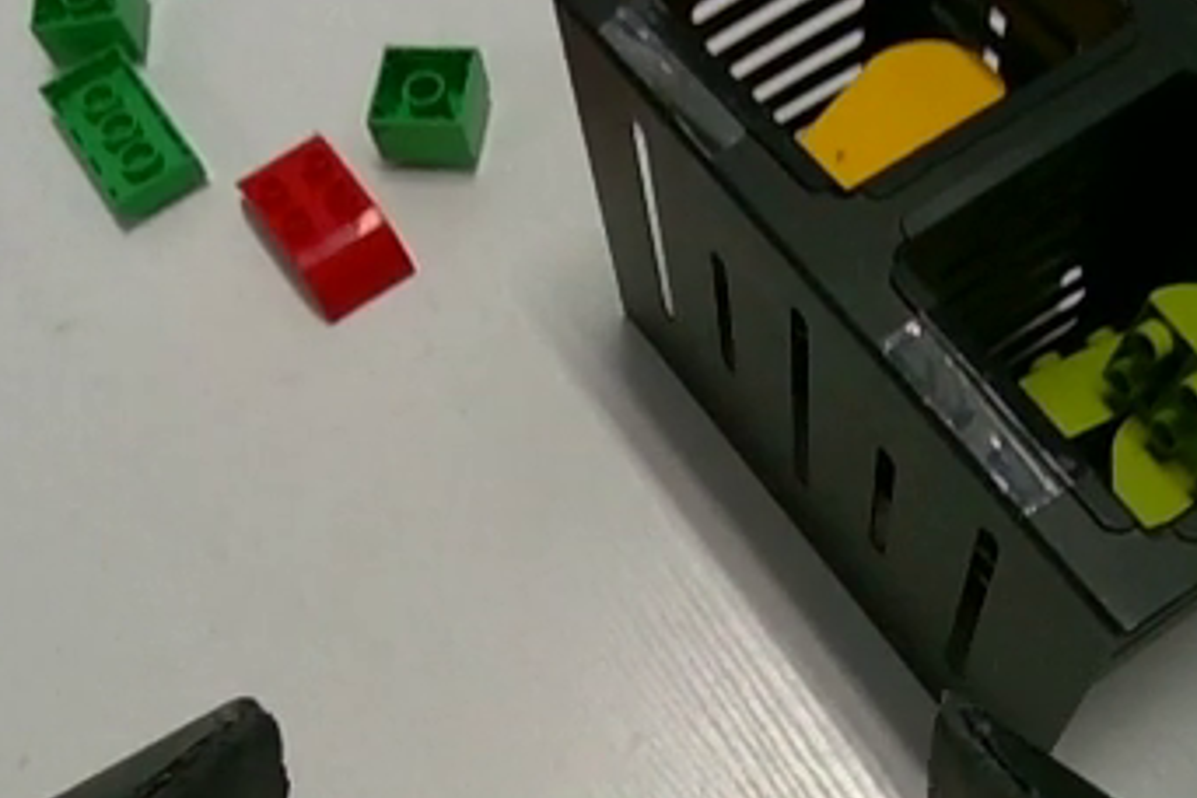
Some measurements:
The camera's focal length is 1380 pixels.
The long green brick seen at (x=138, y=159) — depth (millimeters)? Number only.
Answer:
456
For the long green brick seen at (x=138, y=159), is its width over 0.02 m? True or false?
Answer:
True.
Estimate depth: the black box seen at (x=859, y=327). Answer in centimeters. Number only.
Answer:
26.2
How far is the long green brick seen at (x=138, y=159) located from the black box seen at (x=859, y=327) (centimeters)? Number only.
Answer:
30.2
